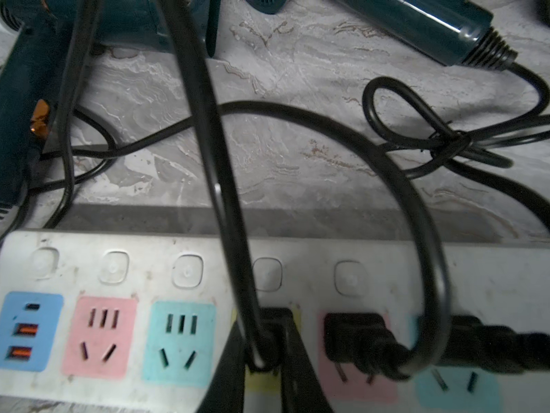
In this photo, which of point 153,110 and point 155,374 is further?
point 153,110

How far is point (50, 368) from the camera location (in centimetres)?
10.6

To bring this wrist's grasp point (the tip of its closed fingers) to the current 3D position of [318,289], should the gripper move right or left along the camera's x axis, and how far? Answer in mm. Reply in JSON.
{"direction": "right", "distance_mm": 19}

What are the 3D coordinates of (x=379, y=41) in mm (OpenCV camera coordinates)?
(84, -124, 187)

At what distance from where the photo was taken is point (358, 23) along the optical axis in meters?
0.192

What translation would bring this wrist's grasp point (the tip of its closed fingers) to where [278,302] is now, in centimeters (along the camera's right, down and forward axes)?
(0.1, -0.7, 1.5)

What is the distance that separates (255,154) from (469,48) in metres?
0.159

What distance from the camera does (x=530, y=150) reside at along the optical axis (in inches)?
6.34

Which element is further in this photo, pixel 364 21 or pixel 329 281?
pixel 364 21

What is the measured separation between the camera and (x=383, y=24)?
171mm

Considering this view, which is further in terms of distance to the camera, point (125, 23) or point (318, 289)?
point (125, 23)

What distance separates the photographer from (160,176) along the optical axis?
0.161 m

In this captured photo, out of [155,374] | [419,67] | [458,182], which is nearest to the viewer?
[155,374]

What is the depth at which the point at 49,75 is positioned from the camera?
0.150m

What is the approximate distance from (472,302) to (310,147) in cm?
11.9

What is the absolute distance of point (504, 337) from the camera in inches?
3.69

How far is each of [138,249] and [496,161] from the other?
8.41 inches

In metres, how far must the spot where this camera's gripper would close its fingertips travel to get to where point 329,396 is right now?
0.034

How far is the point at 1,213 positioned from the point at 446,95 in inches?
12.06

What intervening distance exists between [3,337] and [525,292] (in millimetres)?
256

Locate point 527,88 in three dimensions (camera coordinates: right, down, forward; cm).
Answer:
(18.2, -7.9, 17.3)

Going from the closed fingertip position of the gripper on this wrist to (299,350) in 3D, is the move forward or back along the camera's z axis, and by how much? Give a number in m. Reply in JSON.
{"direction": "back", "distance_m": 0.017}

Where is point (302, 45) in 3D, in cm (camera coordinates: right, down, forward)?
(2.2, -12.2, 18.8)

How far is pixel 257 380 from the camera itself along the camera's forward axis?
0.068m

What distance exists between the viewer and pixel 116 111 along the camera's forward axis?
0.175 meters

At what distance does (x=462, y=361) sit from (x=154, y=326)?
137 millimetres

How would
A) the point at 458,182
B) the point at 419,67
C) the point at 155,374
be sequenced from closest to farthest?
the point at 155,374 → the point at 458,182 → the point at 419,67
